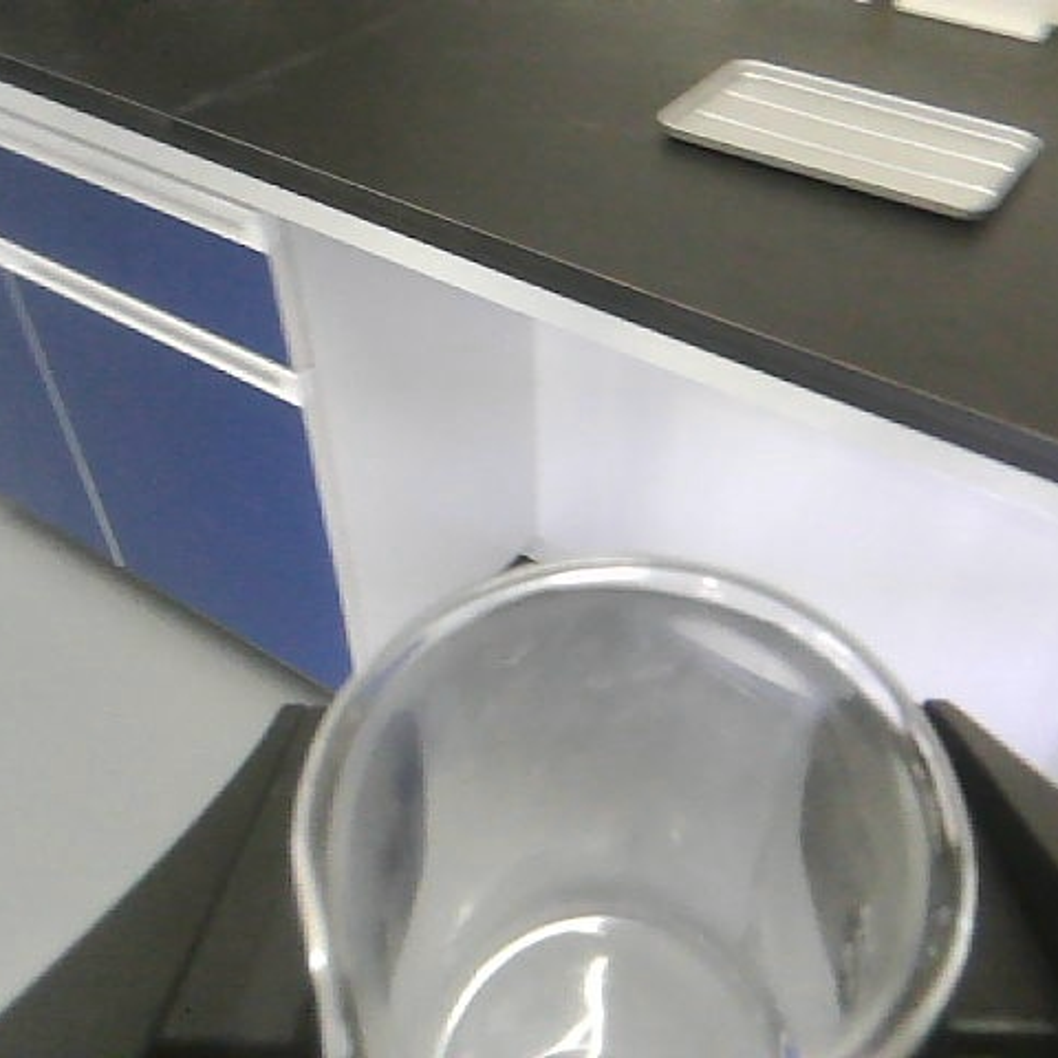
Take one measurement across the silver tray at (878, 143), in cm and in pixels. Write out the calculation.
Actual span ≈ 25.4 cm
Opposite edges: (685, 93), (1014, 179)
Apparent span = √((1014 - 685)² + (179 - 93)²) = 340 px
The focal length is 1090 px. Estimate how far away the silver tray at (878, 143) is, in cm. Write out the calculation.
Distance = focal length · actual span / apparent span = 1090 · 25.4 / 340 = 81.4 cm
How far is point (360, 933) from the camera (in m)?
0.093
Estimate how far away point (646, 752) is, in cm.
12.2
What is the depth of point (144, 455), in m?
1.120
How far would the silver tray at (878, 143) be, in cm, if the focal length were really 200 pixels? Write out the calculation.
Distance = focal length · actual span / apparent span = 200 · 25.4 / 340 = 14.9 cm
